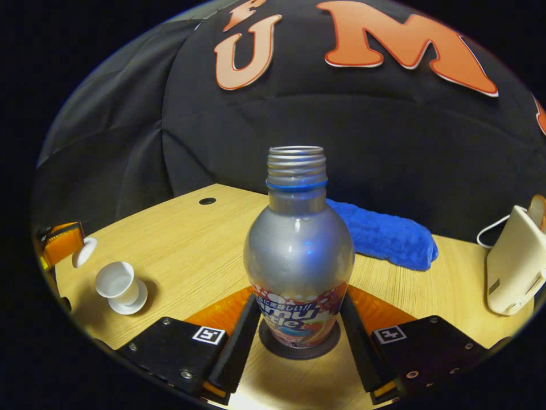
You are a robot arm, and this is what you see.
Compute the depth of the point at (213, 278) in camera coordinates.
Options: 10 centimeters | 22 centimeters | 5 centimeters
22 centimeters

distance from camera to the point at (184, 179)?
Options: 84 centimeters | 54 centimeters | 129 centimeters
54 centimeters

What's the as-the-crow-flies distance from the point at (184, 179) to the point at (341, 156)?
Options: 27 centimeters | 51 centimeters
51 centimeters

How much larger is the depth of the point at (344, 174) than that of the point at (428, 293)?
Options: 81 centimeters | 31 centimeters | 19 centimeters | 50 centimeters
19 centimeters

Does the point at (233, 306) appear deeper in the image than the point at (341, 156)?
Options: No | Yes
No

